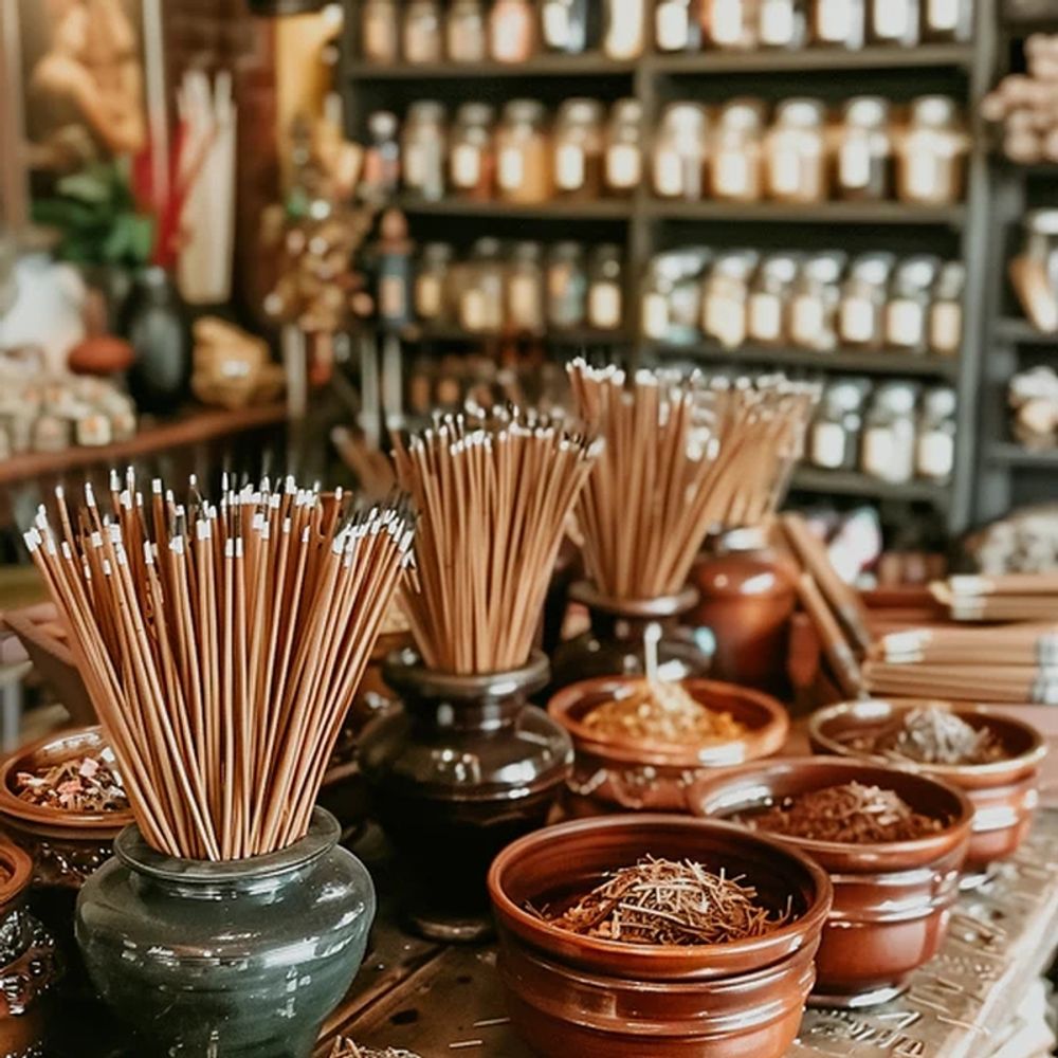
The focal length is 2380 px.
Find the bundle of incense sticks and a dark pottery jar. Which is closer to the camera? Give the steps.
Bundle of incense sticks: at (222, 648), depth: about 110.0 cm
Dark pottery jar: at (461, 782), depth: about 131.4 cm
Comparison: 110.0 < 131.4
Answer: bundle of incense sticks
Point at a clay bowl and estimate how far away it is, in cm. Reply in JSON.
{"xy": [863, 875], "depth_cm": 125.5}
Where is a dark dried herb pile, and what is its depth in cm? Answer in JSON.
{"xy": [669, 908], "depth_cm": 117.8}
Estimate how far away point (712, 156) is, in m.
3.064
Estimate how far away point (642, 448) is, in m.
1.520
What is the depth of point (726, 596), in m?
1.705
